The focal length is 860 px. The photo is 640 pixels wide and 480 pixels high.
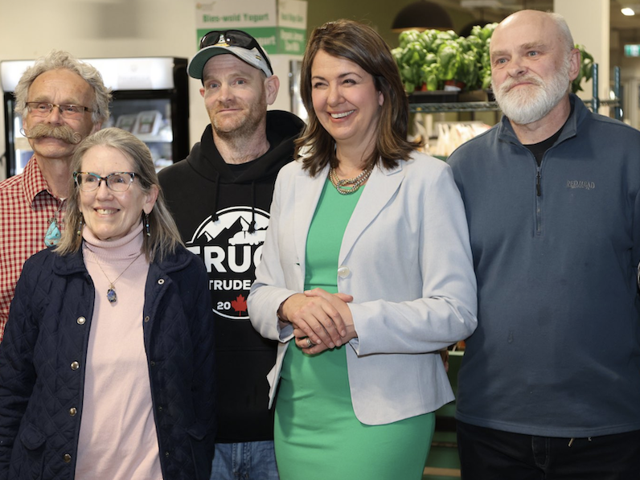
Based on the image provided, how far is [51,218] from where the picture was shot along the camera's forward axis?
239cm

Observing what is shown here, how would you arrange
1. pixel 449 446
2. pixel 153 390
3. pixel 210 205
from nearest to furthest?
1. pixel 153 390
2. pixel 210 205
3. pixel 449 446

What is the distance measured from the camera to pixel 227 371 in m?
2.35

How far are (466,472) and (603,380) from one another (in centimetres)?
44

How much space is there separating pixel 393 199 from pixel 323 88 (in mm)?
336

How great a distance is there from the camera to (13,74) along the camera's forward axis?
770 centimetres

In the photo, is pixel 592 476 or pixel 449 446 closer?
pixel 592 476

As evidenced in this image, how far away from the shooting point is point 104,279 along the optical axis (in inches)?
82.6

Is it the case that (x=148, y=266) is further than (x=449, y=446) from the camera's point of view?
No

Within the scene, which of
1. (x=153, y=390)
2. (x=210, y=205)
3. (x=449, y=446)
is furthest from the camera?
(x=449, y=446)

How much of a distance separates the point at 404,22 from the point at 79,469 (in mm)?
8771

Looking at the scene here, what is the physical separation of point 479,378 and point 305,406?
0.49 meters

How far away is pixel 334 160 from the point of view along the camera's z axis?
7.17 feet

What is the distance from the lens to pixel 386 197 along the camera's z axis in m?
2.01

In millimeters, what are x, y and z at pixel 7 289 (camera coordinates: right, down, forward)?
(-833, 133, 2302)

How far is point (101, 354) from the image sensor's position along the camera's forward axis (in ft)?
6.66

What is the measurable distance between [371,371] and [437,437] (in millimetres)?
1697

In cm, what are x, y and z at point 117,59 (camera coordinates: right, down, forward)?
(-170, -152, 727)

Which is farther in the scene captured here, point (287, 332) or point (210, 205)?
point (210, 205)

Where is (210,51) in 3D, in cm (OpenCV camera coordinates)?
(-31, -53, 242)

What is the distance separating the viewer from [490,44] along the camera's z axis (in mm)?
2414

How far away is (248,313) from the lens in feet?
7.56

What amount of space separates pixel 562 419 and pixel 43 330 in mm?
1283
